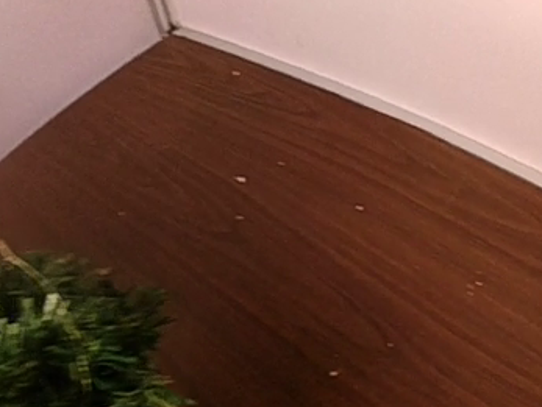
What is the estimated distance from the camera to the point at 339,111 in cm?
63.7

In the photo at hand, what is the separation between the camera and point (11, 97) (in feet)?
2.481

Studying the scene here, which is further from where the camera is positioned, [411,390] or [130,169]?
[130,169]

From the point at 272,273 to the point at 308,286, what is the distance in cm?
3.8

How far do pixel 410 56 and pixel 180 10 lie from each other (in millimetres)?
456

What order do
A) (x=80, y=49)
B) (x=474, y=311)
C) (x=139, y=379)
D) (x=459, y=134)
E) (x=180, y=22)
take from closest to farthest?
(x=139, y=379) → (x=474, y=311) → (x=459, y=134) → (x=80, y=49) → (x=180, y=22)

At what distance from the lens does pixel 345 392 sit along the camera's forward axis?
40.5cm

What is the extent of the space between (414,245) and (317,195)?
118mm

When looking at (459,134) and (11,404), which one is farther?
(459,134)

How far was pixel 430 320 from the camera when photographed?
433mm

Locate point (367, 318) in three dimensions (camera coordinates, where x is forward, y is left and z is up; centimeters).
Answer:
(44.6, -8.4, -10.0)

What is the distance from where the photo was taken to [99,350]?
0.707ft

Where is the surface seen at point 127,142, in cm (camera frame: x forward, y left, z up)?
(67.8, 18.8, 8.1)

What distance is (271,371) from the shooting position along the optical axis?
16.94 inches

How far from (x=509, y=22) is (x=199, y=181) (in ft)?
1.219

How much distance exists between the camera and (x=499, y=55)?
0.486 m

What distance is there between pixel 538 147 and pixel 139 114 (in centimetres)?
50.8

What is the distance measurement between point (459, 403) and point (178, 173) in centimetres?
39.9

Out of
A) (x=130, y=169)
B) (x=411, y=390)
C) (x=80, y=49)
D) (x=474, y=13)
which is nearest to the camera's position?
(x=411, y=390)

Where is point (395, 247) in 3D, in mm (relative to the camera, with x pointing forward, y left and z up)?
(490, -118, -41)

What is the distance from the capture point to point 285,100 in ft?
2.197

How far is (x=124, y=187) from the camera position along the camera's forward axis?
62.0cm

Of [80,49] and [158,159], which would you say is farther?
[80,49]
